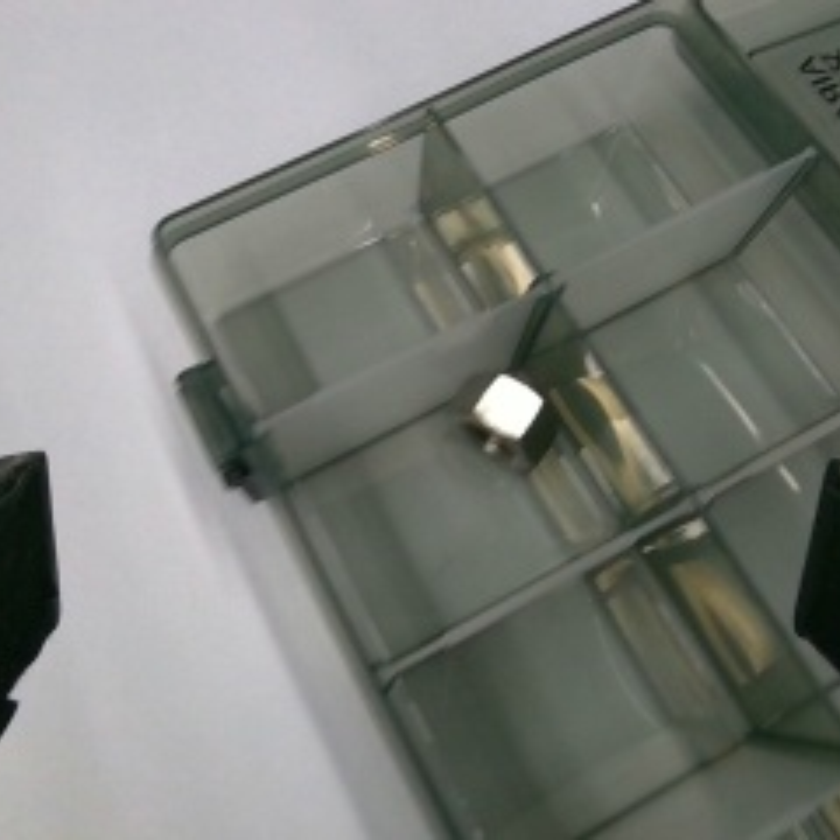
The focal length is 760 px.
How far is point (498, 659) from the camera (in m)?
0.163
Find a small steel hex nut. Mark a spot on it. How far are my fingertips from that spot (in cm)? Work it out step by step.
Where the fingertips would meet: pixel (409, 464), depth ~ 11.2 cm
Small steel hex nut: pixel (502, 407), depth ~ 16.1 cm
Forward = object depth - fingertip depth = 16.1 - 11.2 = 4.9 cm
Right of the fingertips ~ 2.3 cm
Down from the fingertips ~ -0.9 cm
Distance = sqrt(forward**2 + right**2 + down**2) = sqrt(4.9**2 + 2.3**2 + (-0.9)**2) = 5.5 cm
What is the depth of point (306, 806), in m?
0.156
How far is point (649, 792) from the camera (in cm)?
15.4
